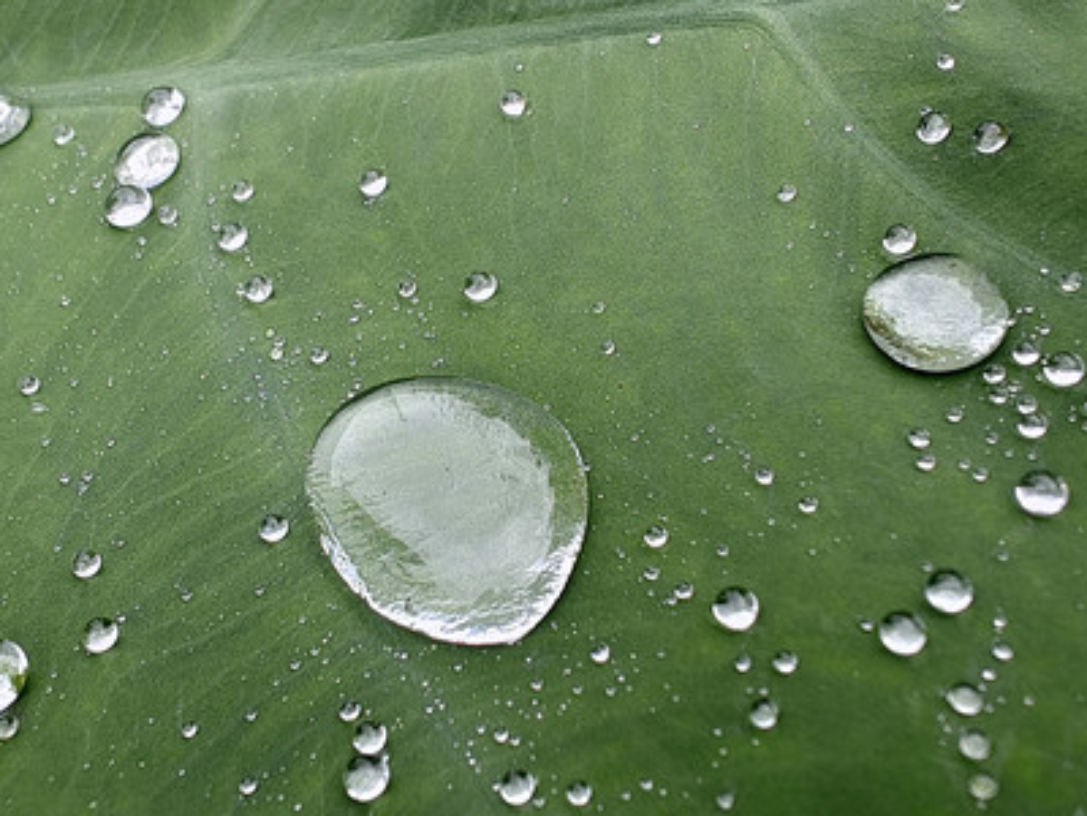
Find the true width of the tiny water bead at [449, 507]. Report lengths in centimetres. Tell me briefly.
About 1.4 cm across.

Can you tell how far the tiny water bead at [449, 507] is from the camera? Report lengths in centimetres. Tell me briefly.
Somewhere near 8.5 cm.

